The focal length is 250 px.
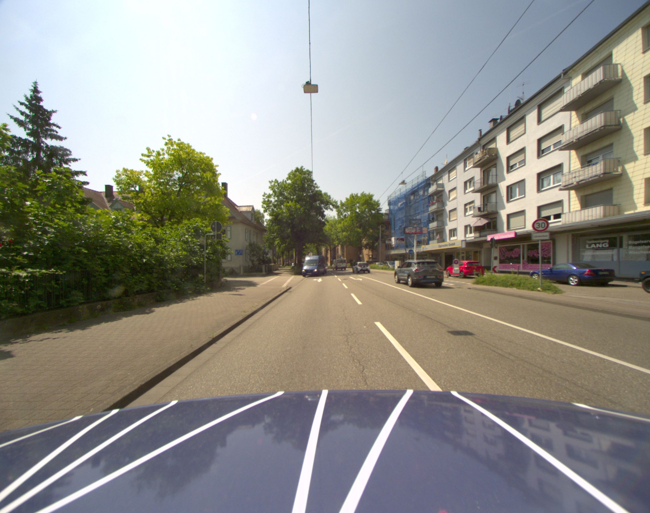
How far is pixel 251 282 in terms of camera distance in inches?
834

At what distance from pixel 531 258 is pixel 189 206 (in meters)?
33.3

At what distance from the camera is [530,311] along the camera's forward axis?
7906 mm

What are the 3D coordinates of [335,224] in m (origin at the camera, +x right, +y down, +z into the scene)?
(2.73, -8.94, 70.73)

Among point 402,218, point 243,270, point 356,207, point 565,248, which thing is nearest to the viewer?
point 565,248

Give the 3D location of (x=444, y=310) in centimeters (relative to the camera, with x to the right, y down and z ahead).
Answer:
(404, 183, 842)

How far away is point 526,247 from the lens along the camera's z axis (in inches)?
896

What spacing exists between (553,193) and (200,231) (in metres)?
26.2

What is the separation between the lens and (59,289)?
6.93m

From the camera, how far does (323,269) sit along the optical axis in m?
31.7

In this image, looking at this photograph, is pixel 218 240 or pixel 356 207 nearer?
pixel 218 240

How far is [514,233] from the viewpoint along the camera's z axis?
2123 cm

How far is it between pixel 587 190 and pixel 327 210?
2536cm

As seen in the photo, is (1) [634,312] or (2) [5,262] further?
(1) [634,312]

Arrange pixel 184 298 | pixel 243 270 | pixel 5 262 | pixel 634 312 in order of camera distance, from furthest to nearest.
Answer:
pixel 243 270, pixel 184 298, pixel 634 312, pixel 5 262

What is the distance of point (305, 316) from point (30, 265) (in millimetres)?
7349

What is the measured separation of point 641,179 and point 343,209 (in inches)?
2076

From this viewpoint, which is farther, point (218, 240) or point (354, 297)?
point (218, 240)

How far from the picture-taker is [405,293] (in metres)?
12.7

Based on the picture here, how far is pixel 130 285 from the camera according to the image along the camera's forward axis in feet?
27.1

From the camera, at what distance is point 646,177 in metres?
14.0

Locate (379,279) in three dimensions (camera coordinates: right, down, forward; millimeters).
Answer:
(4698, 2066, 21899)

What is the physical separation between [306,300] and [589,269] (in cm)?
1550
